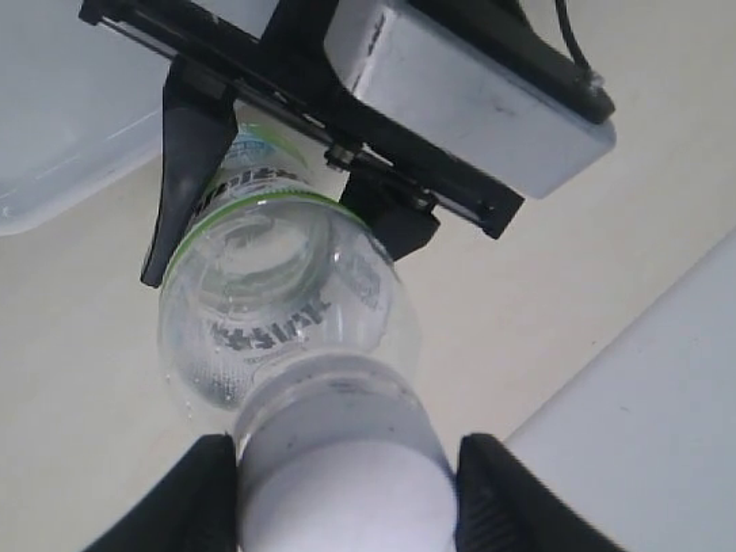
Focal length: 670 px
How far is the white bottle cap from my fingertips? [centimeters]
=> 2.4
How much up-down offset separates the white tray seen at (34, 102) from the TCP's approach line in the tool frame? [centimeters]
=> 5.2 up
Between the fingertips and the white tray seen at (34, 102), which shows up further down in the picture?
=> the fingertips
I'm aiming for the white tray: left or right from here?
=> left
